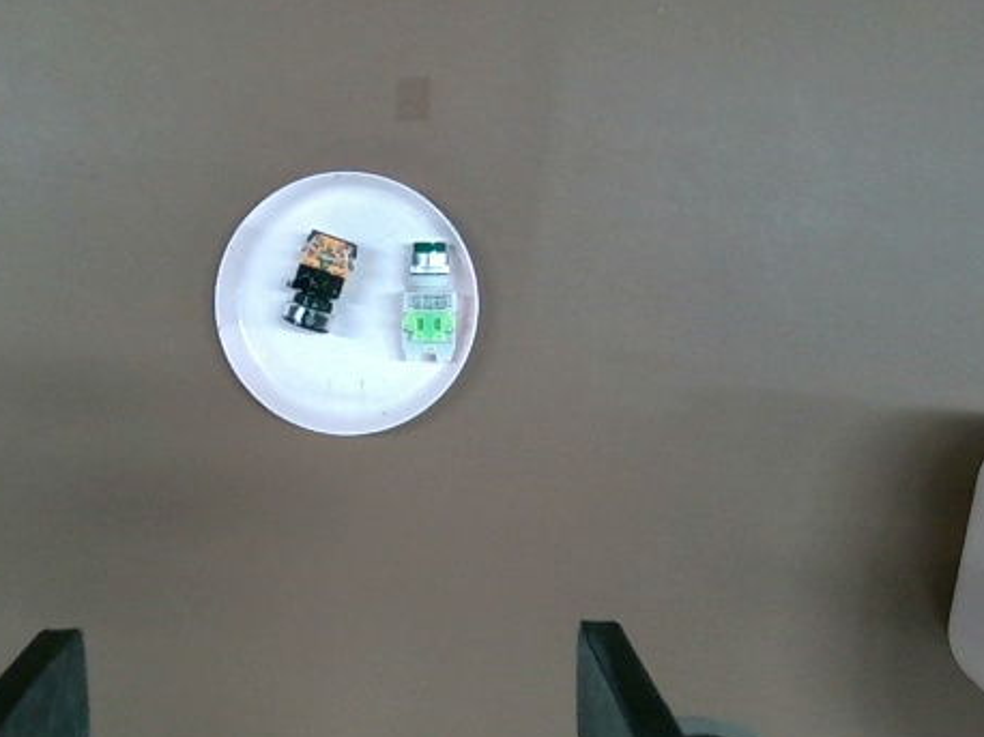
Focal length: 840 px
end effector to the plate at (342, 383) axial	0.439 meters.
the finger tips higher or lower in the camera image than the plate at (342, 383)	Lower.
